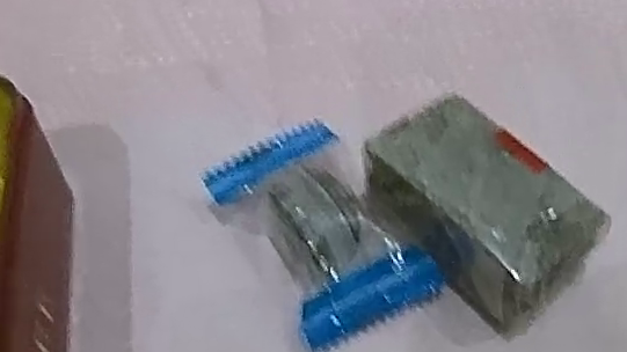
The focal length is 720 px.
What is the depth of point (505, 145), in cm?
18.8
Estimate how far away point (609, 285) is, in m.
0.191
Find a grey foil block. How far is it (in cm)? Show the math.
Pixel: (457, 184)
Edges: (385, 128), (563, 281)
Size in the image = √((563 − 385)² + (281 − 128)²) = 235 px
Actual size ≈ 6.3 cm
Depth = focal length × actual size / size in the image = 720 × 6.3 / 235 = 19.3 cm
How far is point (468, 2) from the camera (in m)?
0.254
